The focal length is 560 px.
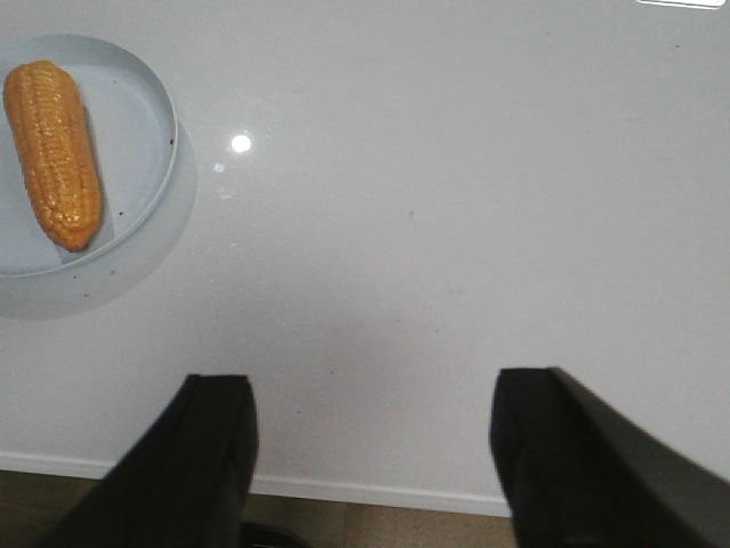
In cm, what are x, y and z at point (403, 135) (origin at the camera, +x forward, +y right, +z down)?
(40.4, 3.0, -9.0)

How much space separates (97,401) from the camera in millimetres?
339

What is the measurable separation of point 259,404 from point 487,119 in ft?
0.83

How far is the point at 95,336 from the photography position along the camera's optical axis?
1.157 ft

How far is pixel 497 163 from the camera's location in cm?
39.7

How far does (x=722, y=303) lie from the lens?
0.36m

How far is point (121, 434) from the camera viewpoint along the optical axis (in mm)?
333

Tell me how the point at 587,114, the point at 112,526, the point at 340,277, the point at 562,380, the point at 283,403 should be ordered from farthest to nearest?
the point at 587,114 > the point at 340,277 > the point at 283,403 > the point at 562,380 > the point at 112,526

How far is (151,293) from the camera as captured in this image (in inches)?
14.27

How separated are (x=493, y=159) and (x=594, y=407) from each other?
1.065 feet

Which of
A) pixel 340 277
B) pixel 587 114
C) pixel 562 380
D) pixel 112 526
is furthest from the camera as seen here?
pixel 587 114

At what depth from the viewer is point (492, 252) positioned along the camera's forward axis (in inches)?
14.75

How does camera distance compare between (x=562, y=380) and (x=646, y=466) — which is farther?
(x=562, y=380)

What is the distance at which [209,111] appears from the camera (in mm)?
409

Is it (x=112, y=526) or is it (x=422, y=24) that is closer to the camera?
(x=112, y=526)

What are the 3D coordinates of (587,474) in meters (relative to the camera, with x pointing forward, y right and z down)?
(0.085, 0.034, 0.032)

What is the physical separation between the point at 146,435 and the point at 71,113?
34.0cm

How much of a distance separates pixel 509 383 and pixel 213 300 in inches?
11.14

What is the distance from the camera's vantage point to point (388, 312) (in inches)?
14.17

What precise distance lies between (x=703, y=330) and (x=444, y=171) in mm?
194

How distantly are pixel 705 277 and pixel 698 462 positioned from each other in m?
0.12

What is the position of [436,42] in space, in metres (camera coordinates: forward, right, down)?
(0.432, 0.057, -0.166)
